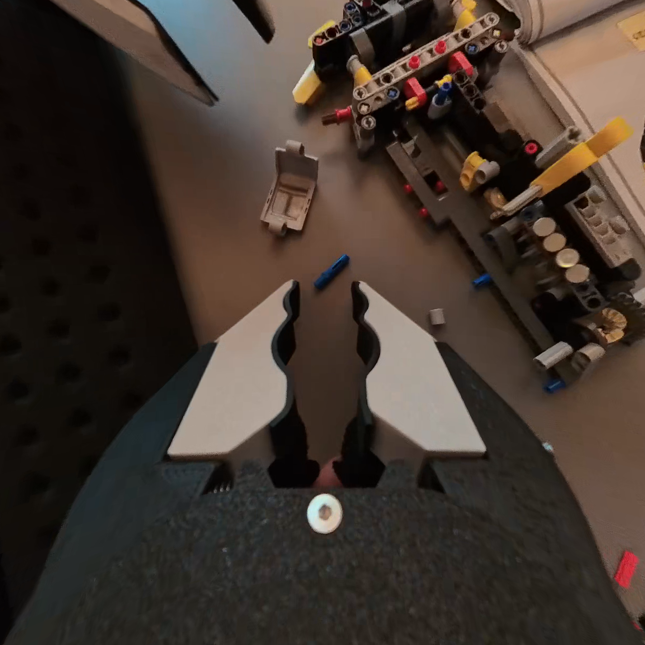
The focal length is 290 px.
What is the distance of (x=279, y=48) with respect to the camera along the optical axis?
17.5 centimetres

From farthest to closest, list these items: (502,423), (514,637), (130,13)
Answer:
(130,13) > (502,423) > (514,637)

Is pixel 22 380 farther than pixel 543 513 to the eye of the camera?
Yes

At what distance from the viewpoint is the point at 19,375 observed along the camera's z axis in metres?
0.137

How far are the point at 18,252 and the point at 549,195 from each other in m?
0.246

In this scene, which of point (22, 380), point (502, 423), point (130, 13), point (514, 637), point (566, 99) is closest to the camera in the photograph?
point (514, 637)

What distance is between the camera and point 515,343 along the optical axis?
0.504 ft

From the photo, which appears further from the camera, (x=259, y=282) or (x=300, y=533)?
(x=259, y=282)

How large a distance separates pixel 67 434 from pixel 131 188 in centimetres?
12.3

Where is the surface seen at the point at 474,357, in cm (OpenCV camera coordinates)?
(8.2, 1.9, 15.4)

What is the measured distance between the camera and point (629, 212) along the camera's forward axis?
0.509 ft

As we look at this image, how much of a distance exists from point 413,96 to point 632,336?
160mm

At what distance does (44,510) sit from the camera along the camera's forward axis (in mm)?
131

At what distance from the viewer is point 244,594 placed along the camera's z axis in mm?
43

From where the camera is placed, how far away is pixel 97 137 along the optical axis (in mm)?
151

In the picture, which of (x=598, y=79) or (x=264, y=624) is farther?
(x=598, y=79)

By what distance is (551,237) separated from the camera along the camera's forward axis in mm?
121

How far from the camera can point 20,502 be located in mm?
132

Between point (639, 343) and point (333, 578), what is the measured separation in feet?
0.662

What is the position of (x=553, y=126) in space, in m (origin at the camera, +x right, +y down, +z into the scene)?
(0.138, -0.117, 0.165)

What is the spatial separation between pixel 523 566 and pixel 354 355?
11.4 centimetres

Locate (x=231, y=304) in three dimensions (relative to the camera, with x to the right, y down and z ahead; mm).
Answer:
(-49, -10, 159)

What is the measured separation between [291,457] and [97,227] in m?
0.150
